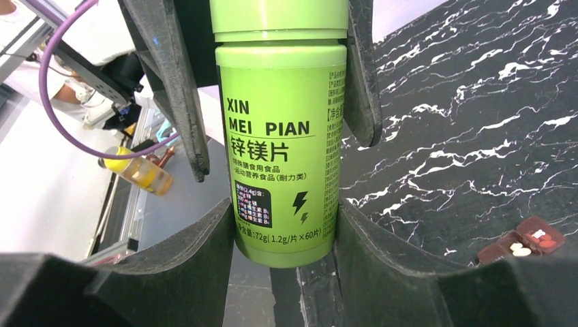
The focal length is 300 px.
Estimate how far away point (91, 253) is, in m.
2.201
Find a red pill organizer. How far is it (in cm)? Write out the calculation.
Location: (546, 238)
Edges: (533, 244), (548, 225)
Size in the image = sqrt((548 - 533)^2 + (244 - 225)^2) = 24 px
True size ≈ 2.9 cm
Depth = focal length * true size / size in the image = 300 * 2.9 / 24 = 36.2 cm
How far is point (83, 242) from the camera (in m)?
2.194
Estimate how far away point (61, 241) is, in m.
2.066
